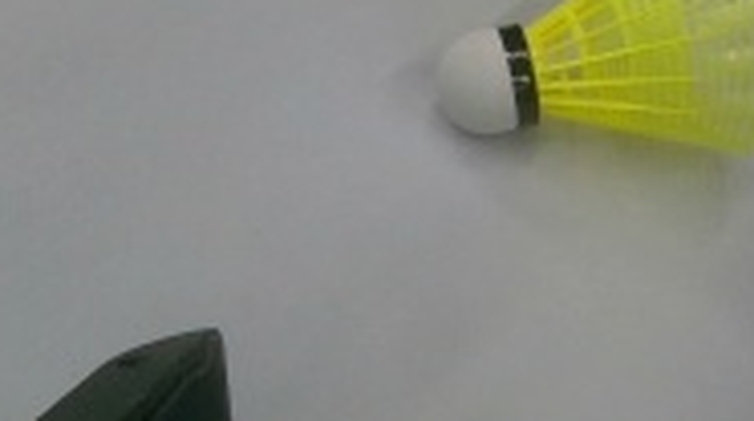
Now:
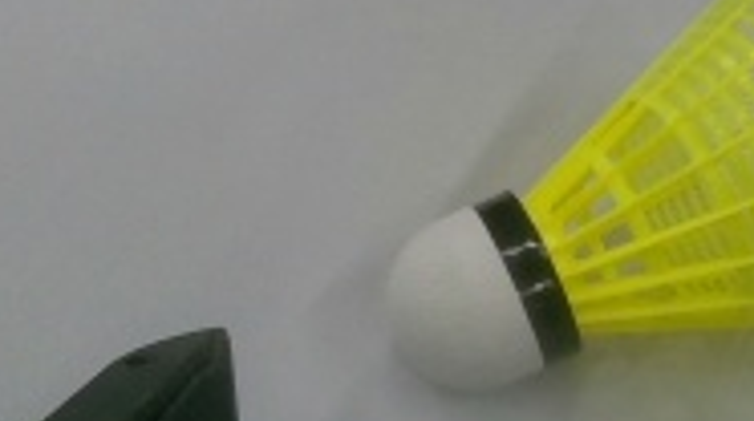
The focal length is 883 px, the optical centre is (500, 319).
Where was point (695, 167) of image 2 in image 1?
[618, 23]
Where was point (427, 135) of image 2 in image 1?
out of view
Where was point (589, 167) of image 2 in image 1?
[564, 16]
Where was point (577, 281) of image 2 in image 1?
[544, 77]
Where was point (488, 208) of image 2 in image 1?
[504, 30]
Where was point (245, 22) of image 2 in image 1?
out of view
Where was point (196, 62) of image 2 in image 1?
out of view
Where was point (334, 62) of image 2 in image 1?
out of view
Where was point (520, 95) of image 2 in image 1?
out of view
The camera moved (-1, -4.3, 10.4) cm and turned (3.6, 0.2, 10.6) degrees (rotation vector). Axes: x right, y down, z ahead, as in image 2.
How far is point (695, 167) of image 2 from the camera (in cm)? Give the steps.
Same point in image 1: (618, 23)
Lens distortion: small
Corrected for the turn = (618, 23) rotated by (-3.6, -0.2, -10.6) degrees = (562, 67)
Parallax in x = 562 − 695 = -133 px
Pixels from centre = 562 − 500 = 62 px
Depth = (focal length × move right − pixels from centre × move ahead) / parallax = (883 × (-1) − 62 × 10.4) / (-133) = (-883 − 644.8) / (-133) = -1527.8 / (-133) = 11.5 cm
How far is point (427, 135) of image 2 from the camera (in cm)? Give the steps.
Same point in image 1: out of view, so can't triangulate
Depth ≈ 16.8 cm
